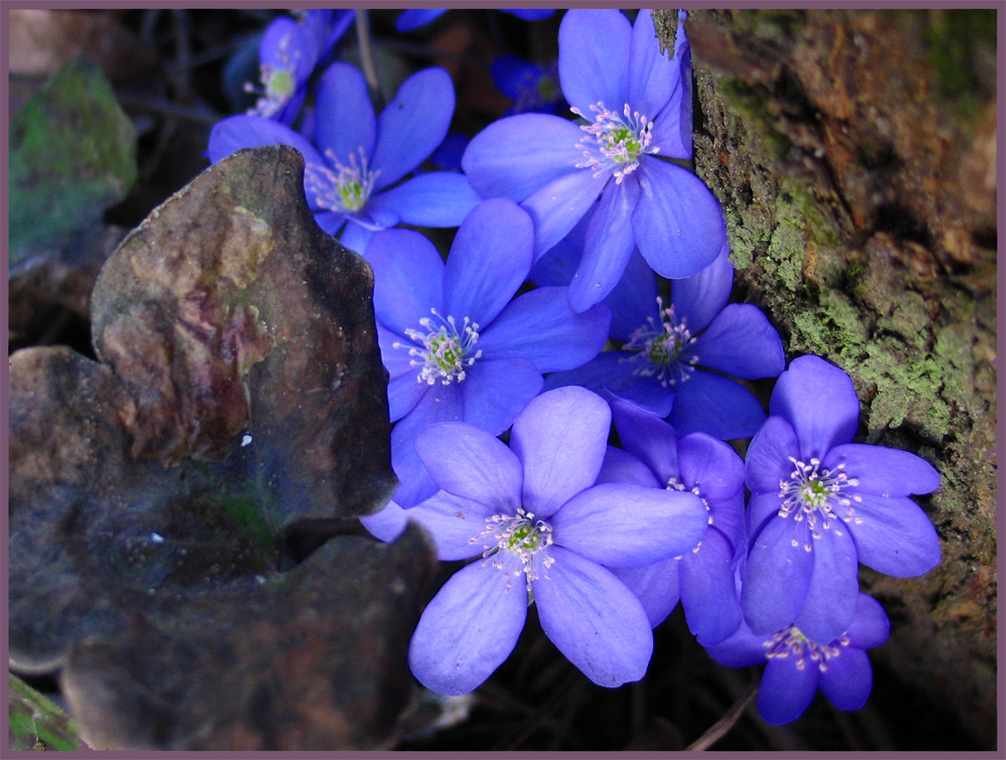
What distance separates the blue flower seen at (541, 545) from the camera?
9.7 centimetres
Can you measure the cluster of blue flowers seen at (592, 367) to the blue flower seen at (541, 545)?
1.9 centimetres
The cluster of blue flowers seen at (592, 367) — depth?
10.5 centimetres
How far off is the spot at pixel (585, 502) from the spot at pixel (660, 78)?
4.0 centimetres
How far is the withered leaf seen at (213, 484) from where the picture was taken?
9.2 centimetres
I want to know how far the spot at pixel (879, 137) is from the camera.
7.6 centimetres
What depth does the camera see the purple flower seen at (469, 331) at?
10.6 centimetres
